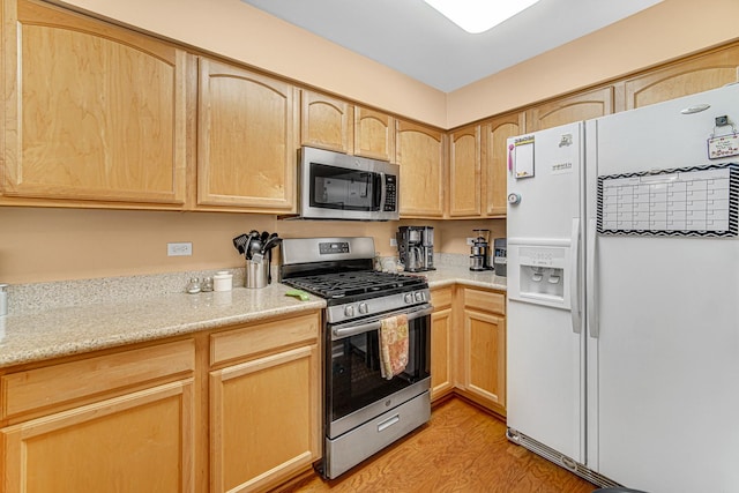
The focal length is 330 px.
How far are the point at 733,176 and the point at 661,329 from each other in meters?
0.65

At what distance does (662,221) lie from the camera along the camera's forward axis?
137 centimetres

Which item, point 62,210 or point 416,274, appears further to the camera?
point 416,274

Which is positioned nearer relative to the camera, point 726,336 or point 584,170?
point 726,336

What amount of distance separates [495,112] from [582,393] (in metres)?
2.01

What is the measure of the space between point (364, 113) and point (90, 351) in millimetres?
2019

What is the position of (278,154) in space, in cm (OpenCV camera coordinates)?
(-54, -55, 194)

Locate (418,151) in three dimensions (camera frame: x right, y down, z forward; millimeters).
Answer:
(411, -792, 2746)

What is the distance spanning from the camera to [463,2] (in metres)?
1.42

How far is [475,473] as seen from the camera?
5.83 ft

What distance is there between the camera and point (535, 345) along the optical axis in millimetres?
1836

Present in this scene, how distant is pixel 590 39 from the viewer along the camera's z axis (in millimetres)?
2078

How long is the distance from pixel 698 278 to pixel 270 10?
245cm

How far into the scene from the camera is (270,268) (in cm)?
218

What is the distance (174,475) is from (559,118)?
113 inches

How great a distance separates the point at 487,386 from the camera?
2281 millimetres

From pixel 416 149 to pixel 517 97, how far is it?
83 cm

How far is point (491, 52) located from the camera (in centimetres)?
231

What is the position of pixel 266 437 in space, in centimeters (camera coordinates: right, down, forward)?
(-48, 89, 153)

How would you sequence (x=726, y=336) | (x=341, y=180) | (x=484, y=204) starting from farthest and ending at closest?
(x=484, y=204) > (x=341, y=180) > (x=726, y=336)

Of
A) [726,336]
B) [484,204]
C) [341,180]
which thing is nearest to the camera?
[726,336]

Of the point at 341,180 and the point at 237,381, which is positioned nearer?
the point at 237,381

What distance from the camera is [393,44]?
2.22 m
